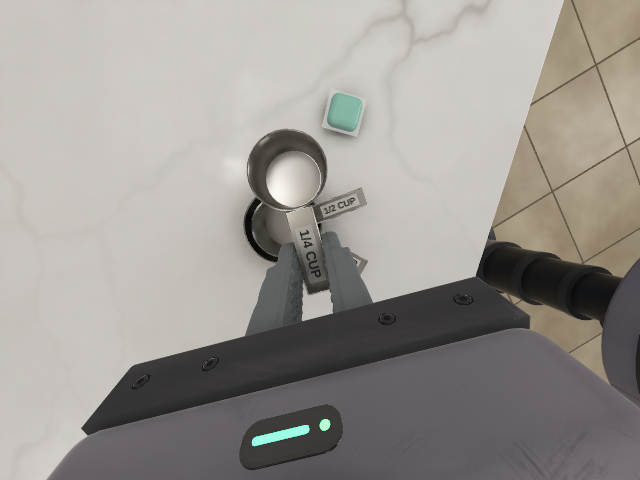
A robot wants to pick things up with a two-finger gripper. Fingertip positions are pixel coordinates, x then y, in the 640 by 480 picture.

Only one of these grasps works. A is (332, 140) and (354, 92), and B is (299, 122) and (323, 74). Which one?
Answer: A

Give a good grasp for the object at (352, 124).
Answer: [[317, 105], [369, 125]]

